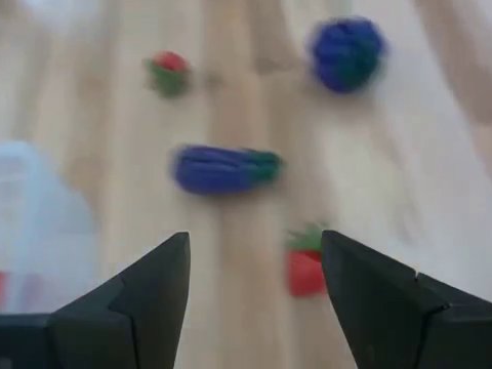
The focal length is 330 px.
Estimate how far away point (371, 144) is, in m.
0.227
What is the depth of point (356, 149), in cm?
22.8
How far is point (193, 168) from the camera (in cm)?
21.8
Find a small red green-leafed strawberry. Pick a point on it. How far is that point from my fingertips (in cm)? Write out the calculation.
Where the fingertips would meet: at (257, 243), depth ≈ 10.9 cm
Small red green-leafed strawberry: at (167, 65), depth ≈ 26.5 cm
Ahead = object depth − fingertip depth = 26.5 − 10.9 = 15.6 cm
Right of the fingertips ≈ -5.7 cm
Down from the fingertips ≈ -11.5 cm
Total distance = √(ahead² + right² + down²) = √(15.6² + (-5.7)² + (-11.5)²) = 20.2 cm
